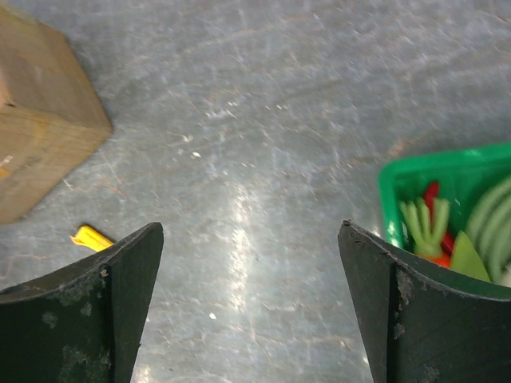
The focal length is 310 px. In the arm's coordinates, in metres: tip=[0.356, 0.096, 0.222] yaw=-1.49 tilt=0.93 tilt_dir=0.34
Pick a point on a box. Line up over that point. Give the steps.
Box: at (53, 120)
Going straight down, the gripper lands at: (311, 209)
Error right in the image ~ -0.259 m
Error up in the image ~ 0.098 m
Image right, in the arm's axes = (cos(yaw), sin(yaw)) = (cos(-1.49), sin(-1.49)) = (0.081, -0.997)
Image up, in the arm's axes = (-sin(yaw), cos(yaw)) = (0.997, 0.081)
Move = error right * image right + error up * image up = -0.259 * (0.081, -0.997) + 0.098 * (0.997, 0.081) = (0.077, 0.266) m
Goal = tip + move = (0.356, 0.096) + (0.077, 0.266) = (0.433, 0.362) m
Length of the move = sqrt(0.077**2 + 0.266**2) = 0.277 m
Lined up before the move (within 0.02 m)? 0.277 >= 0.02, so no
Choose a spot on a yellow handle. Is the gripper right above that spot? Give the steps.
Yellow handle: at (88, 237)
Going straight down, the gripper lands at: (311, 209)
Error right in the image ~ -0.309 m
Error up in the image ~ -0.042 m
Image right, in the arm's axes = (cos(yaw), sin(yaw)) = (cos(-1.49), sin(-1.49)) = (0.081, -0.997)
Image up, in the arm's axes = (-sin(yaw), cos(yaw)) = (0.997, 0.081)
Move = error right * image right + error up * image up = -0.309 * (0.081, -0.997) + (-0.042) * (0.997, 0.081) = (-0.067, 0.305) m
Goal = tip + move = (0.356, 0.096) + (-0.067, 0.305) = (0.289, 0.401) m
Length of the move = sqrt((-0.067)**2 + 0.305**2) = 0.312 m
Lined up (within 0.02 m)? 0.312 >= 0.02, so no
